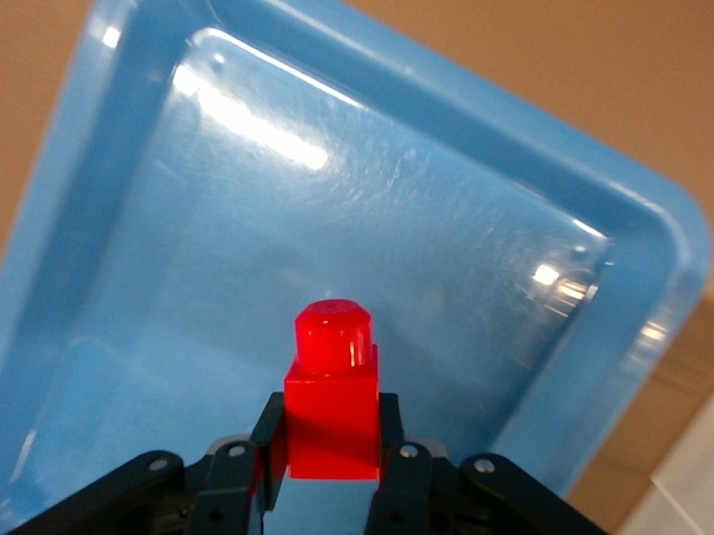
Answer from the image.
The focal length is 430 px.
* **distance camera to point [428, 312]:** 0.212 meters
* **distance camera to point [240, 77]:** 0.193 meters
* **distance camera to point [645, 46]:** 0.187 meters
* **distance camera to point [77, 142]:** 0.175 meters
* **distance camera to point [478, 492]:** 0.102 meters
